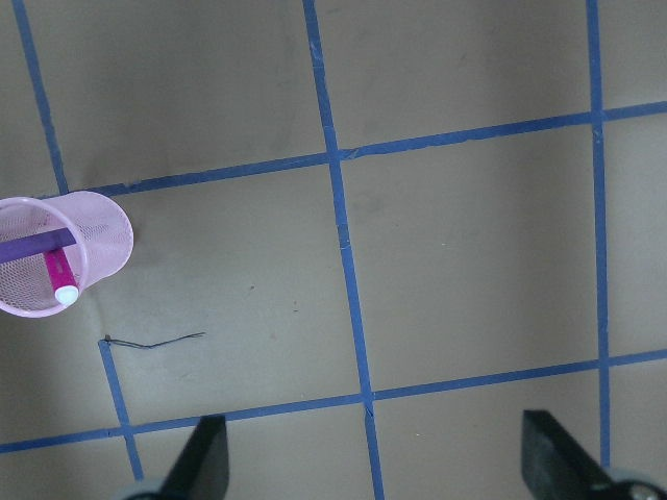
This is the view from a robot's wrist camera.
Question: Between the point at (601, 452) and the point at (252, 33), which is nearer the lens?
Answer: the point at (252, 33)

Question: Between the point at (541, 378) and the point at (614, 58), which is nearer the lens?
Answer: the point at (614, 58)

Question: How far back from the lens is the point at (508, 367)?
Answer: ~19.0 in

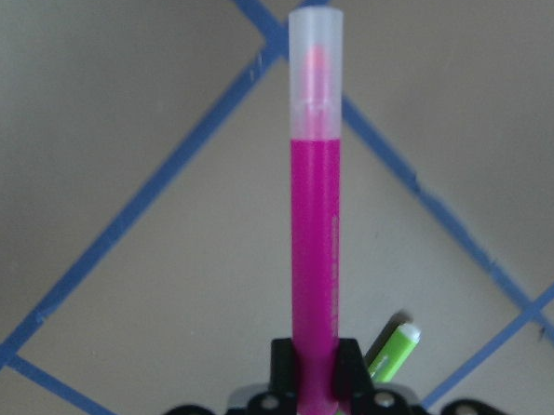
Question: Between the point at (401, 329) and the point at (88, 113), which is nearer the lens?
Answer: the point at (88, 113)

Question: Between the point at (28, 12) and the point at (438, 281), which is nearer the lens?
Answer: the point at (28, 12)

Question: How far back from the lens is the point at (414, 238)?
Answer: ~10.4 in

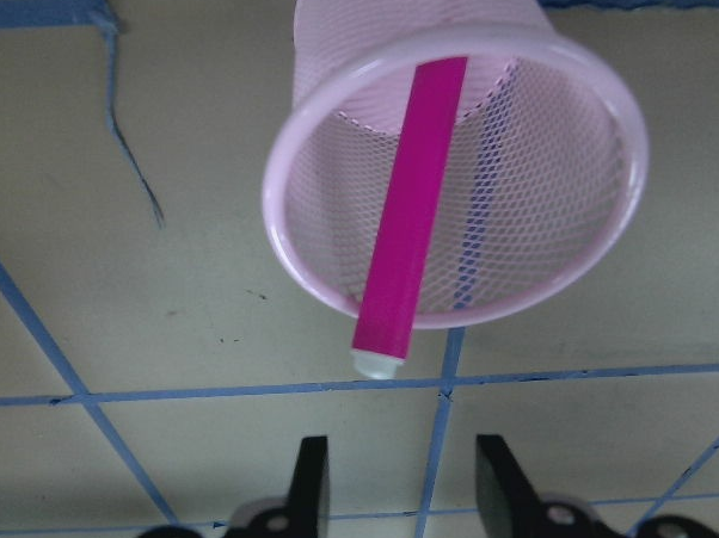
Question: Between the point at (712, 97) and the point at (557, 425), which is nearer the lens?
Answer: the point at (712, 97)

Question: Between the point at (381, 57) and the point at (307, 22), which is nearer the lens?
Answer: the point at (381, 57)

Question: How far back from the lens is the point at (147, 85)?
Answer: ~8.3 in

